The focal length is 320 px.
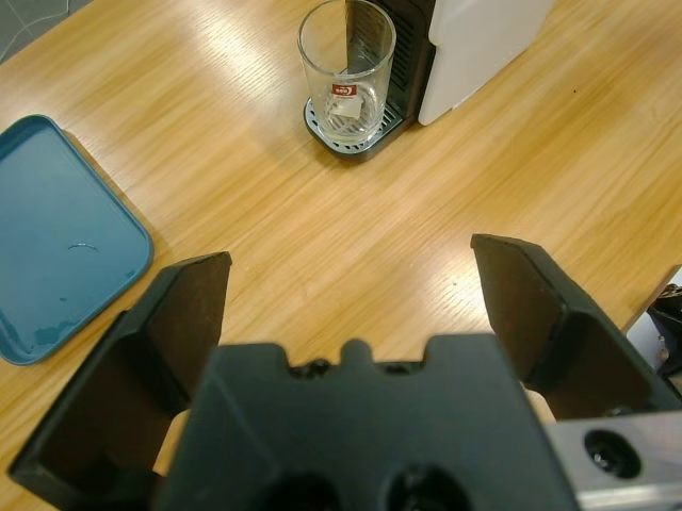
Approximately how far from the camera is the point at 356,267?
303mm

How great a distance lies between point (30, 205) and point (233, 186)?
21.0cm

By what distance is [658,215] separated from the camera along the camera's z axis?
313 mm

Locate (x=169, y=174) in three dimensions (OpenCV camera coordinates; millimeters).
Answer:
(-184, -105, 326)

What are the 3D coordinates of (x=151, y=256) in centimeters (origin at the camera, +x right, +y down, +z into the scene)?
(-18.7, -1.9, 30.1)

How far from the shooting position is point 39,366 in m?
0.283

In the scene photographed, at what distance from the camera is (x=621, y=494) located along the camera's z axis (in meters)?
0.041

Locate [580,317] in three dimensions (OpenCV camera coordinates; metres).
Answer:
(0.053, 0.010, 0.072)

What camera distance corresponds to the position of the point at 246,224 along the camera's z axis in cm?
31.3

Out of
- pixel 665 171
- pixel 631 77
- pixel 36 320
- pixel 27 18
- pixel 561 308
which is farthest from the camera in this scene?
pixel 27 18

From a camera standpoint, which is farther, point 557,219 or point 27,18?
point 27,18

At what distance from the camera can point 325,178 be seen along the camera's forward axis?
1.062 feet

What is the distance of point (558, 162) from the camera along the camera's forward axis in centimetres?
32.7

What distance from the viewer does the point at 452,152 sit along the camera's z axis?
0.330 metres

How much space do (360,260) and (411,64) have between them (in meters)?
0.168

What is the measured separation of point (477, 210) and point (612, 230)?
0.438 feet

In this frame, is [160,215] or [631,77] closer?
[160,215]

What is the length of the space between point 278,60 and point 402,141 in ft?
0.561

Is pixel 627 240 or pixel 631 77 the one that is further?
pixel 631 77

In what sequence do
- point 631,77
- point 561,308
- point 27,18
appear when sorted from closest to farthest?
point 561,308, point 631,77, point 27,18

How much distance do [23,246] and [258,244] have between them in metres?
0.235

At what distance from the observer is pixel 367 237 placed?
31.0 cm

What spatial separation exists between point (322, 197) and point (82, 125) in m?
0.277
